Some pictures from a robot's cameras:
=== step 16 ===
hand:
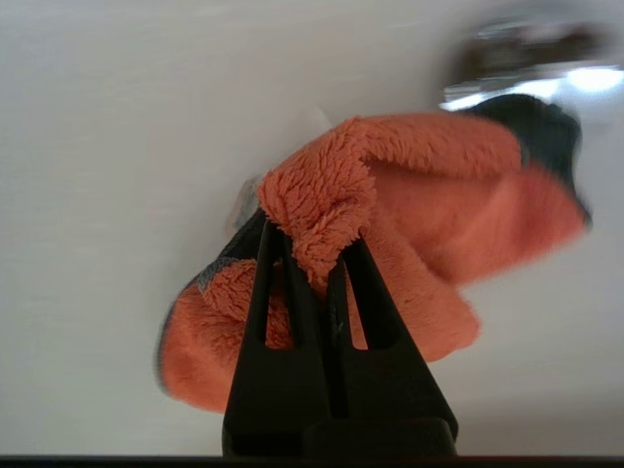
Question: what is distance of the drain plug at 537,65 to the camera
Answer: The camera is 21.7 cm from the drain plug at 537,65.

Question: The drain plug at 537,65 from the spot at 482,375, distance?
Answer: Just about 16.1 cm.

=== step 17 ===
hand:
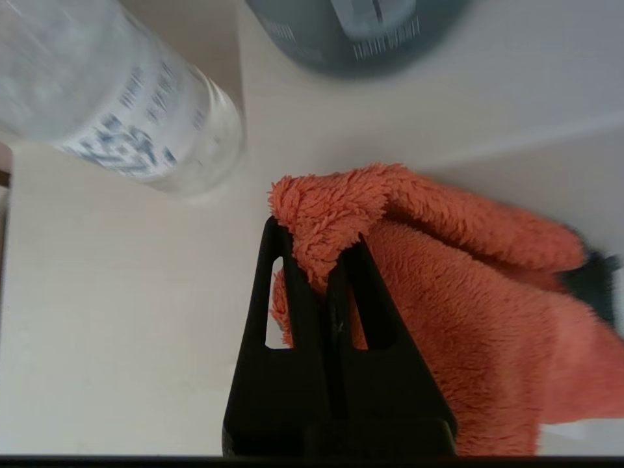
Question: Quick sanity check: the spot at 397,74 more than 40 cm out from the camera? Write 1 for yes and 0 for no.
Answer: 0

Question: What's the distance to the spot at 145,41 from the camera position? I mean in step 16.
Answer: 22.0 cm.

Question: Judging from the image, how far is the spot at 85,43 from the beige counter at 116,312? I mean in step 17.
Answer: About 15.7 cm, straight-line.

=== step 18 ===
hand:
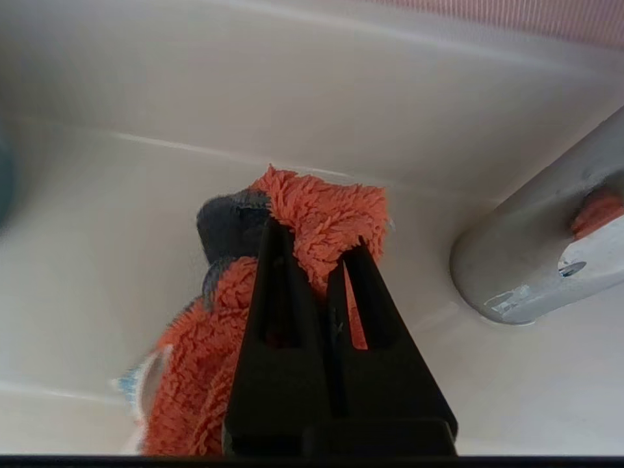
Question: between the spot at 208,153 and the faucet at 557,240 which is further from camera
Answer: The more distant is the spot at 208,153.

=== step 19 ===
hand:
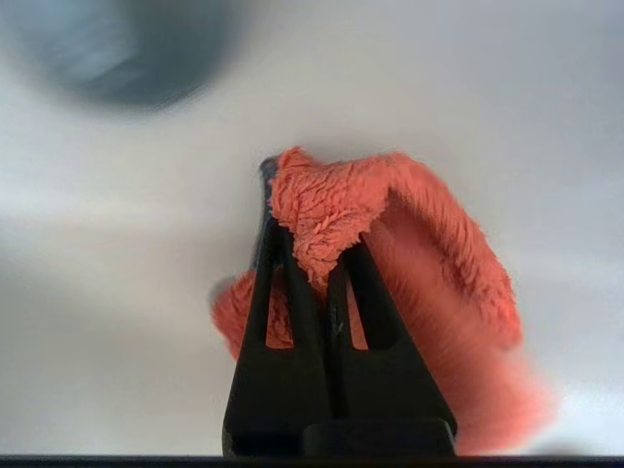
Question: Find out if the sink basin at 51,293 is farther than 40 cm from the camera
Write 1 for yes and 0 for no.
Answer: 0

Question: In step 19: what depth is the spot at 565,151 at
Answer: Its depth is about 17.9 cm.

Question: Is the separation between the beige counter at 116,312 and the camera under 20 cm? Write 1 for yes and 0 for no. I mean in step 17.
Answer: 0

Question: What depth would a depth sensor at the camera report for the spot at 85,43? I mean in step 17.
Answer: Approximately 14.8 cm.

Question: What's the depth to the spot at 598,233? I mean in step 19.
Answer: It's roughly 17.0 cm from the lens.

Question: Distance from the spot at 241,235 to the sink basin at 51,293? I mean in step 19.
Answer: It comes to 8.4 cm.

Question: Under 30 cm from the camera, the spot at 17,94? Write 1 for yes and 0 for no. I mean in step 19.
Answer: 1

